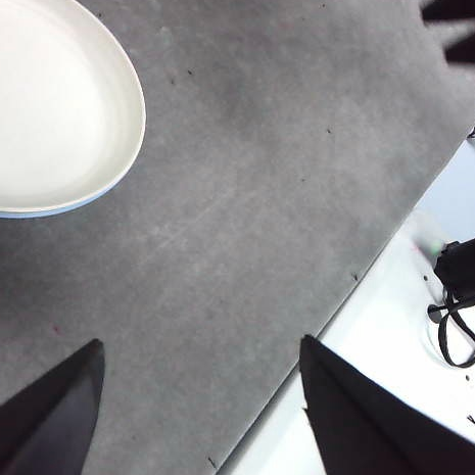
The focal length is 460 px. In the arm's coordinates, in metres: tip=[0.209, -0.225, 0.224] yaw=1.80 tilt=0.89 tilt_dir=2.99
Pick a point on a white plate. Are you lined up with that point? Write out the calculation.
White plate: at (8, 113)
Spot straight below the gripper: (72, 417)
Offset right in the picture: about -0.070 m
Offset up in the picture: about 0.196 m
Picture right, in the arm's axes = (cos(yaw), sin(yaw)) = (cos(1.80), sin(1.80)) = (-0.227, 0.974)
Picture up, in the arm's axes = (-sin(yaw), cos(yaw)) = (-0.974, -0.227)
Move = offset right * picture right + offset up * picture up = -0.070 * (-0.227, 0.974) + 0.196 * (-0.974, -0.227) = (-0.175, -0.113) m
Goal = tip + move = (0.209, -0.225) + (-0.175, -0.113) = (0.034, -0.338) m
Length of the move = sqrt((-0.175)^2 + (-0.113)^2) = 0.208 m
Lined up (within 0.02 m)? 0.208 >= 0.02, so no
